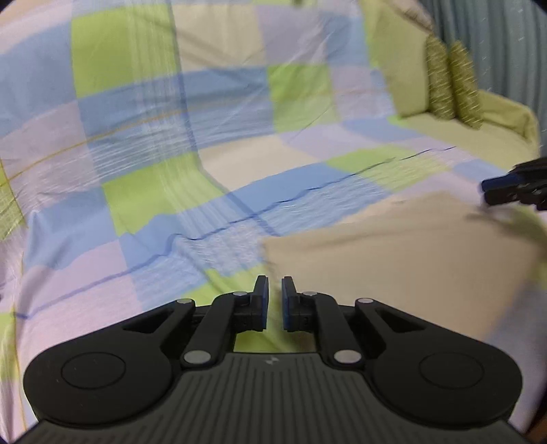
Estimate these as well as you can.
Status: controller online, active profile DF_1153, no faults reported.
Distance of point (x=213, y=338) from the lens (m)? Round it.
0.07
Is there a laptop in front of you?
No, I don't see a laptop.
Pick the farther one: the plain beige garment located at (x=393, y=260) or point (x=441, y=331).
plain beige garment located at (x=393, y=260)
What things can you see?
I can see a beige piece of fabric, a checked cover, black gripper parts and some greenish items in the background.
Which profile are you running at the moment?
I'm running profile DF_1153.
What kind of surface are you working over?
I'm working over what looks like a bed, spread with a pastel checked cover in blue, green and white.
